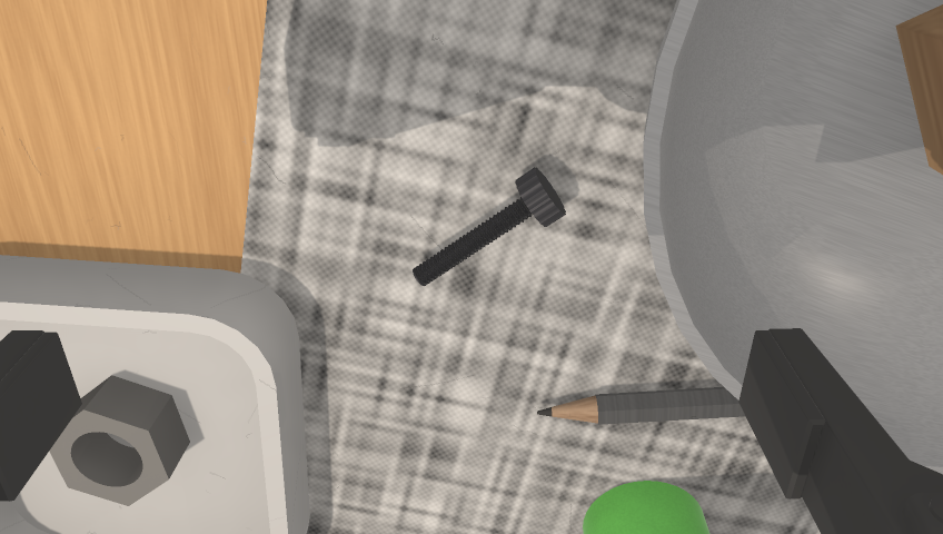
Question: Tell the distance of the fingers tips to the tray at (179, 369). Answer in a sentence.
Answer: The fingertips are 129 mm from the tray.

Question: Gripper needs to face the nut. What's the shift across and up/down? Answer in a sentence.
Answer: The offset is 101 mm to the left and 93 mm down.

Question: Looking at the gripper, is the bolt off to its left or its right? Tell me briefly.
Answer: Hmm, right.

